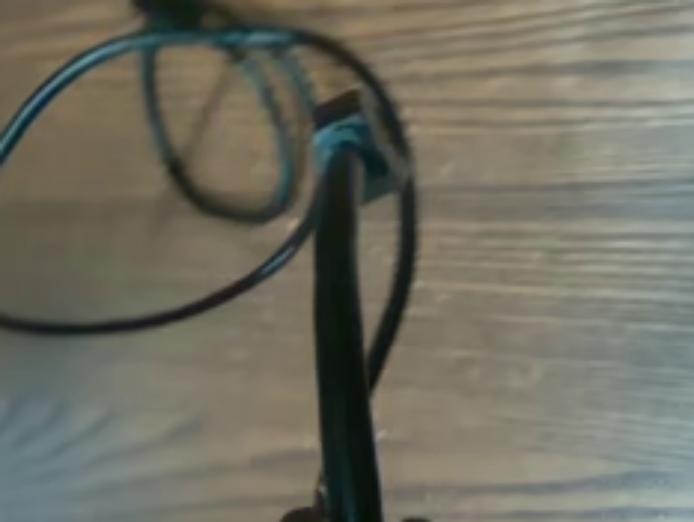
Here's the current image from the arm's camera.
1. Camera distance of the point at column 564, row 463? (Unit: millimeters)
310
2. Camera distance of the point at column 445, row 436? (Unit: millimeters)
332
3. Camera distance of the point at column 519, row 96? (Unit: millimeters)
281
4. Camera distance of the point at column 442, row 419? (Unit: millimeters)
330
5. Camera distance of the point at column 379, row 407? (Unit: millimeters)
343
